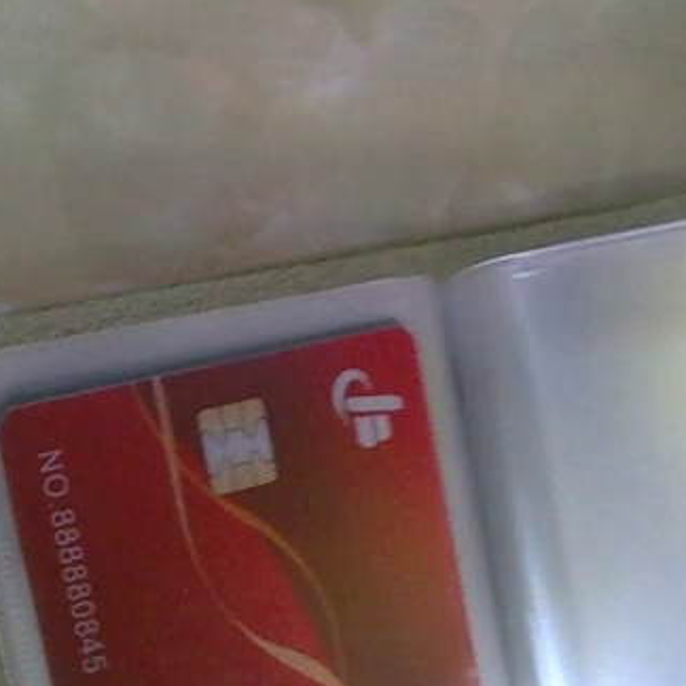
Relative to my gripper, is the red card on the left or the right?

The red card? left.

